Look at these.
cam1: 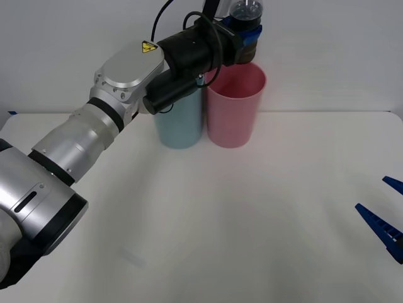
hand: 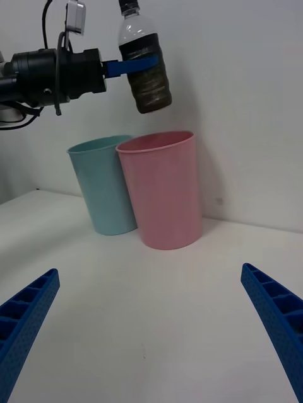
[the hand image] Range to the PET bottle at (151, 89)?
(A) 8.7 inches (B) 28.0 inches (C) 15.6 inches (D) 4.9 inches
C
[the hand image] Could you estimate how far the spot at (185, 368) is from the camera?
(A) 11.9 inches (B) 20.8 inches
A
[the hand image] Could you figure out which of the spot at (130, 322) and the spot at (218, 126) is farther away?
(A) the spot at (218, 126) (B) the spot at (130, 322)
A
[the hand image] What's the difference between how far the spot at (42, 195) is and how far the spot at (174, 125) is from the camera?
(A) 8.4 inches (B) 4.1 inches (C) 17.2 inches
C
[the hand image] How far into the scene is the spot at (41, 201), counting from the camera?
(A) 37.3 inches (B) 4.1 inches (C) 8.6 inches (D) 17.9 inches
A
